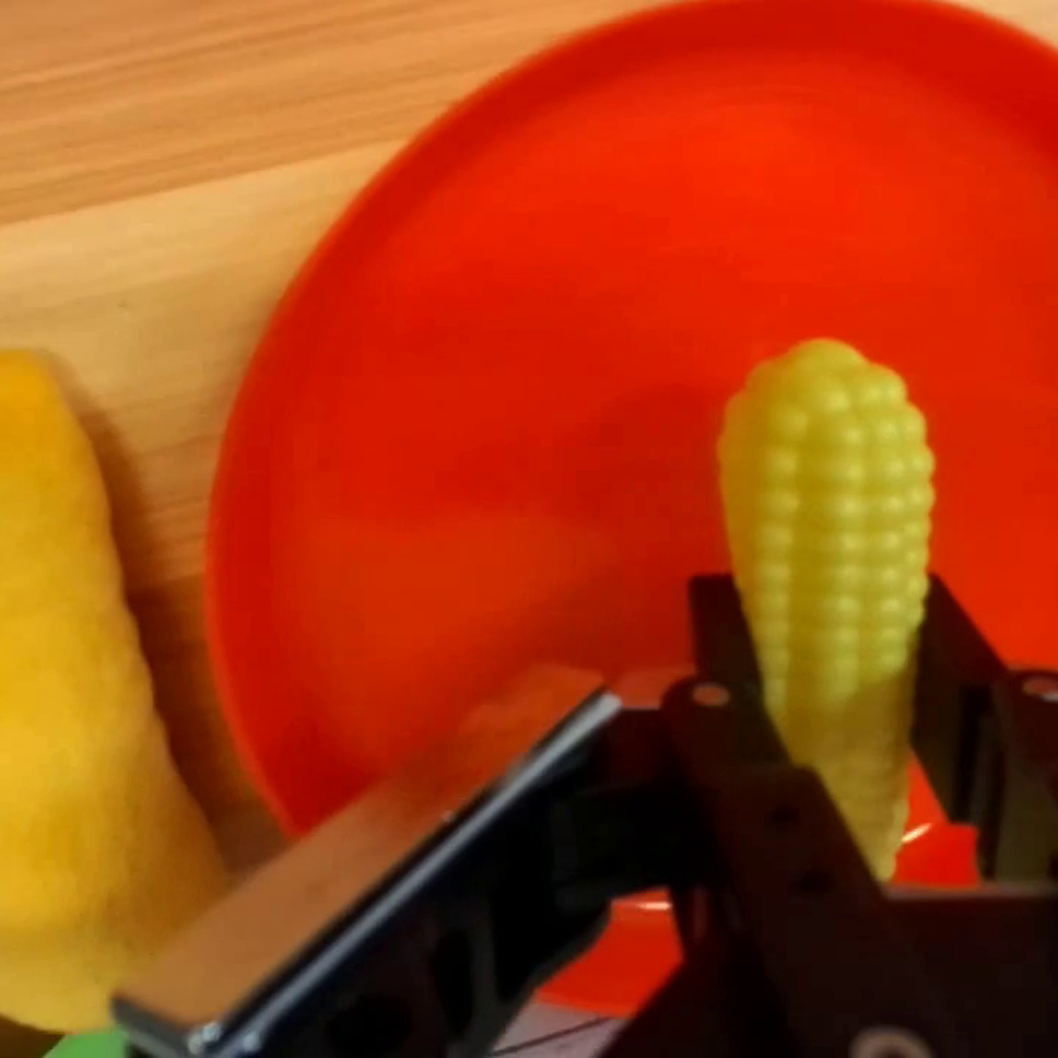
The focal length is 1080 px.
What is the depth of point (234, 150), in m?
0.174
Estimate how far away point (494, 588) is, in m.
0.208
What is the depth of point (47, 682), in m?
0.166
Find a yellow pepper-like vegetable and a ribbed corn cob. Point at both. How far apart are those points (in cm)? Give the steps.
Yellow pepper-like vegetable: pixel (81, 847), depth ≈ 17.1 cm
Ribbed corn cob: pixel (826, 460), depth ≈ 14.1 cm
Gap in the image plane ≈ 12.8 cm
Depth gap = 17.1 - 14.1 = 3.0 cm
Total distance = √(gap in the image plane² + depth gap²) = √(12.8² + 3.0²) = 13.1 cm
